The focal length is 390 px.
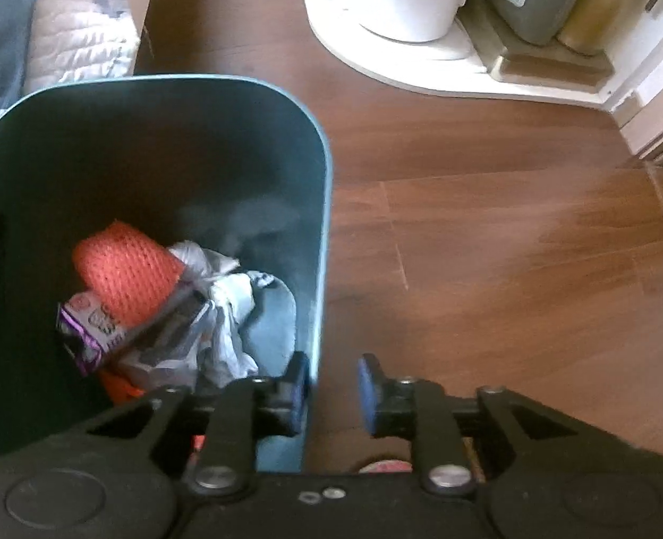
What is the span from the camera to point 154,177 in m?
0.205

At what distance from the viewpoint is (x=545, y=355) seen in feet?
1.401

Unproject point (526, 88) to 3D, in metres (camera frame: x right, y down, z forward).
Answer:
(0.316, -0.295, 0.536)

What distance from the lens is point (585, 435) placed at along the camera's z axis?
6.1cm

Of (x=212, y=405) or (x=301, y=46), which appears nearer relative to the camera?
(x=212, y=405)

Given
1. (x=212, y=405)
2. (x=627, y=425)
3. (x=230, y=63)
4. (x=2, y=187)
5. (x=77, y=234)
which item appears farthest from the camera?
(x=230, y=63)

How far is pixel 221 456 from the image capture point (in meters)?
0.061

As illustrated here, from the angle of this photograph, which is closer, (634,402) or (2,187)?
(2,187)

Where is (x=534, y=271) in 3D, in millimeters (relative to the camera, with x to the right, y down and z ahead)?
(260, 3, 458)

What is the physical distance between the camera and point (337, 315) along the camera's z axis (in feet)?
1.394

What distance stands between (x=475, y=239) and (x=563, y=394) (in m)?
0.230

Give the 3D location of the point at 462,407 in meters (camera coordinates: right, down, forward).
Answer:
(0.033, 0.034, 0.090)

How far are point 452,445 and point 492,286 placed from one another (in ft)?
1.374

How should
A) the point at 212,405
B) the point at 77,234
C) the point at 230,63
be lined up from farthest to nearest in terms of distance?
the point at 230,63 > the point at 77,234 > the point at 212,405

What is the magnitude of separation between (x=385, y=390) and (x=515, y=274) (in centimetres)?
41.4

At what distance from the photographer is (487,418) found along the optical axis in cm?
8.2

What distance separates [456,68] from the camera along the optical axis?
0.532 metres

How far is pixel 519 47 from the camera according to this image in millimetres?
477

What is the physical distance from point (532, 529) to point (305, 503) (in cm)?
3.3

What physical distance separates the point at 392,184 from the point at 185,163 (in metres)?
0.325

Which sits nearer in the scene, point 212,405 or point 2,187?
point 212,405

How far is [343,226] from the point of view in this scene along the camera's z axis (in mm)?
458

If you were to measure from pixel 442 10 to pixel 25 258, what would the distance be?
59.6 centimetres
